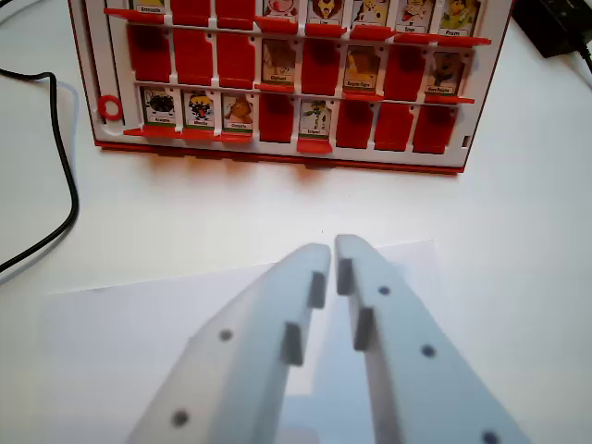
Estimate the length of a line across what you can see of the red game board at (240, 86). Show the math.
Actual size ≈ 30.7 cm
Endpoints: (84, 86), (489, 86)
Apparent size = 489 - 84 = 405 px
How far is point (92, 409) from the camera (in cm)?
20.6
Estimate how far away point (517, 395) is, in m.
0.218
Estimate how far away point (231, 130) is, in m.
0.269
